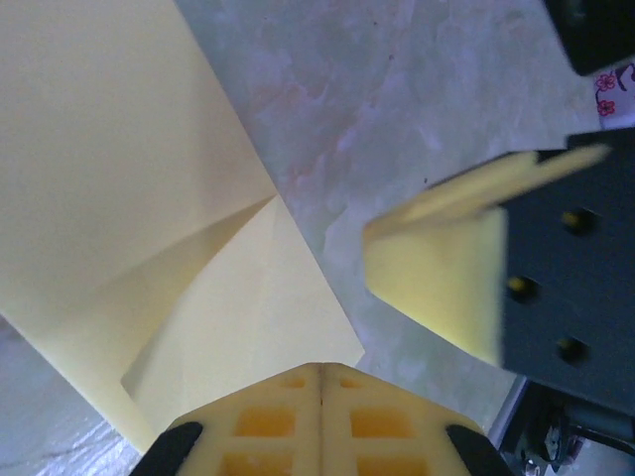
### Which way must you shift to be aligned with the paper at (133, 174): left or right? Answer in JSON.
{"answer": "left"}

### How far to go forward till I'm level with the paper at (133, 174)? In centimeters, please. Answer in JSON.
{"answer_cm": 5.4}

